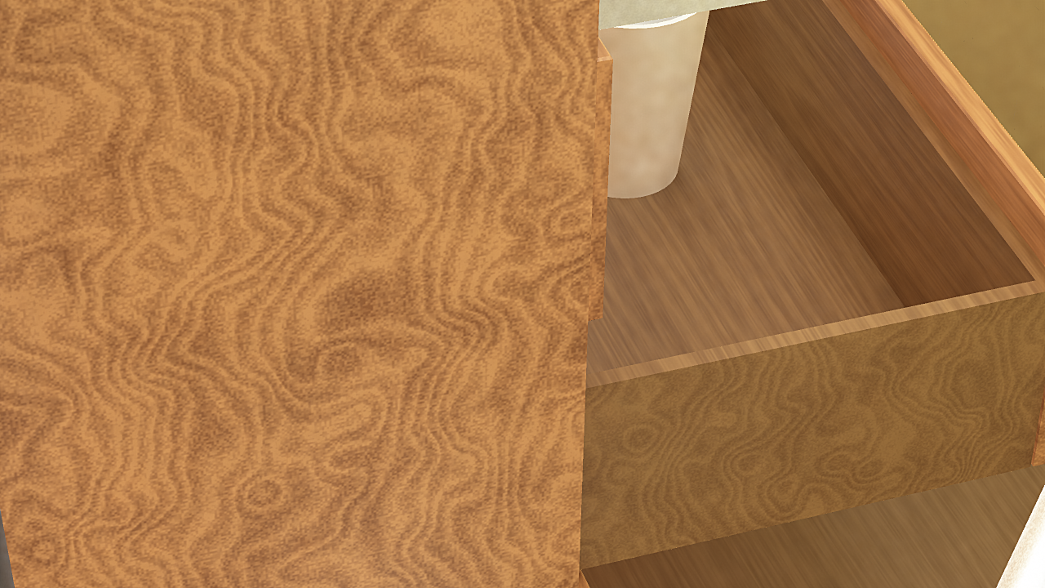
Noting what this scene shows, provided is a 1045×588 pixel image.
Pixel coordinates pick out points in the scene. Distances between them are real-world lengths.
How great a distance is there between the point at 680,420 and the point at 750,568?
264mm

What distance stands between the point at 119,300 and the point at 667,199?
44.3 centimetres

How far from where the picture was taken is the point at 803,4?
1.354 meters

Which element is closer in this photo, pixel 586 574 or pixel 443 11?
pixel 443 11

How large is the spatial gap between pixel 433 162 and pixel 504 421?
5.28 inches

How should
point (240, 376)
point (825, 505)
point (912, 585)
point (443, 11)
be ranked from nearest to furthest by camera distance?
point (443, 11) < point (240, 376) < point (825, 505) < point (912, 585)

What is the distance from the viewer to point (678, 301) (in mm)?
1306

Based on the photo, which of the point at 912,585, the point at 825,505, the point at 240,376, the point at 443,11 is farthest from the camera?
the point at 912,585

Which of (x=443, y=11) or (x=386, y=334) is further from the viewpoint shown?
(x=386, y=334)

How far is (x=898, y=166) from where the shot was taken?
1.280m

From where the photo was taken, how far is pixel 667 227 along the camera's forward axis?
135.1 centimetres

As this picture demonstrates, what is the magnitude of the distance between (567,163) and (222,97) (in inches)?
5.42

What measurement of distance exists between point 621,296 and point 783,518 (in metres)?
0.164

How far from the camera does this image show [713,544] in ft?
4.573

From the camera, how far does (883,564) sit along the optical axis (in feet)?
4.540

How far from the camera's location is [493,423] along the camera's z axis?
1079 mm

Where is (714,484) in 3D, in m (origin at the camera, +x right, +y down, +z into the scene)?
(0.081, 0.080, 1.165)

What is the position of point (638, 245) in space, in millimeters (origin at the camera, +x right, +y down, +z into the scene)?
(56, -23, 1339)

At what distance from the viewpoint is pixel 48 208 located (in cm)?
94.9

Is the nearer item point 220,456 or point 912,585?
point 220,456

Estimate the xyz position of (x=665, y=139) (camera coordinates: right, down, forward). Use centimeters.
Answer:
(7.0, -7.5, 134.9)

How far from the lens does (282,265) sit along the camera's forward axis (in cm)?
99.7

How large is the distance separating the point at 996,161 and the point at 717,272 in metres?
0.175
